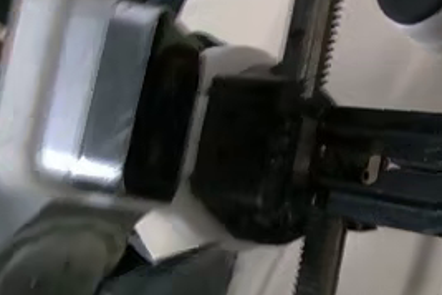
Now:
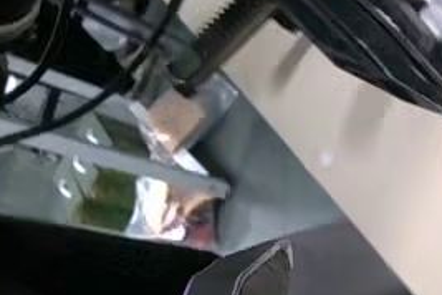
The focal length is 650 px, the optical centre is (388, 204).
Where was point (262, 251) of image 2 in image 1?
on the gripper
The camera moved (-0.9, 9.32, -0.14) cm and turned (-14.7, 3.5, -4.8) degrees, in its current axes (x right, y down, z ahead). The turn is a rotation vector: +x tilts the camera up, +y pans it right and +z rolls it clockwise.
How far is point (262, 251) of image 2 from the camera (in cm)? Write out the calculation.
Match in image 1: it moves with the camera, so can't triangulate
Depth by eye ≈ 9.2 cm
